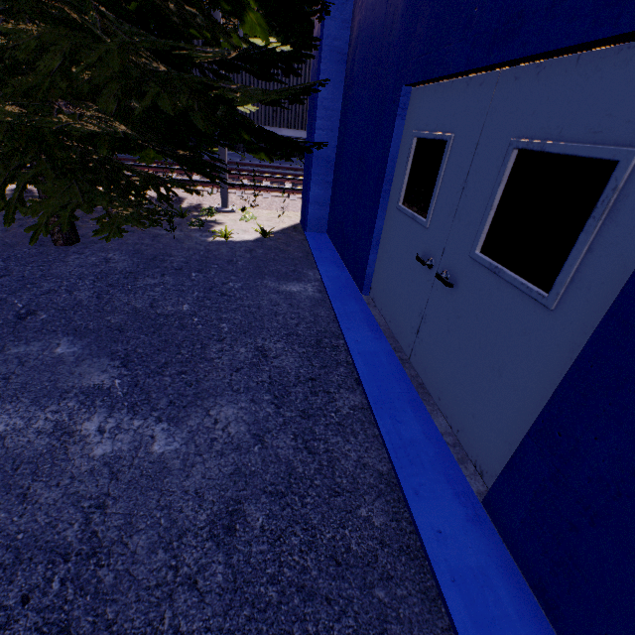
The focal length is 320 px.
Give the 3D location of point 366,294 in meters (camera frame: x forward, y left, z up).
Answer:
(4.65, -0.72, 0.34)

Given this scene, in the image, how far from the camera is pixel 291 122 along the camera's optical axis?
40.0 feet

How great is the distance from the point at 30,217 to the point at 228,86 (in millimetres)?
5270

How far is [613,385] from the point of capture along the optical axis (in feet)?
4.40

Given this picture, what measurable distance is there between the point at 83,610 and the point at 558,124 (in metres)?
3.45

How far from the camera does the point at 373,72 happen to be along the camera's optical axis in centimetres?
424

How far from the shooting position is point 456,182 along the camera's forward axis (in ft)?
8.54

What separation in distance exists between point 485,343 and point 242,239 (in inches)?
205

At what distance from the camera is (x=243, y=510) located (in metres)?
1.98

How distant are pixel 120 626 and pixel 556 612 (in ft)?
6.95

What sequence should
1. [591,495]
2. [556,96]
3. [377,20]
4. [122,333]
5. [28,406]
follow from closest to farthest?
[591,495] < [556,96] < [28,406] < [122,333] < [377,20]

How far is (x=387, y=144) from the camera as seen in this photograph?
376 cm

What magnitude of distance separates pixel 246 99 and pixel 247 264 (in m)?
2.47

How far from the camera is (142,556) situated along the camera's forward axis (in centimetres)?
173

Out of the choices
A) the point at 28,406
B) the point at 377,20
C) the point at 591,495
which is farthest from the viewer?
the point at 377,20

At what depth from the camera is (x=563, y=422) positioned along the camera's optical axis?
1.56 m

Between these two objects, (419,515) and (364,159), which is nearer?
(419,515)

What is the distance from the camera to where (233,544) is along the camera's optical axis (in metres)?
1.82

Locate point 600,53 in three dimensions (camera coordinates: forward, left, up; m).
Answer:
(1.51, -1.34, 1.25)

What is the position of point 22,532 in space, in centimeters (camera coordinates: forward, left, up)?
(177, 164, -120)

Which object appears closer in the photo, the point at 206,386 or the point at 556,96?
the point at 556,96

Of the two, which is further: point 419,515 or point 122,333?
point 122,333

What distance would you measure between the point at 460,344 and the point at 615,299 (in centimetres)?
124
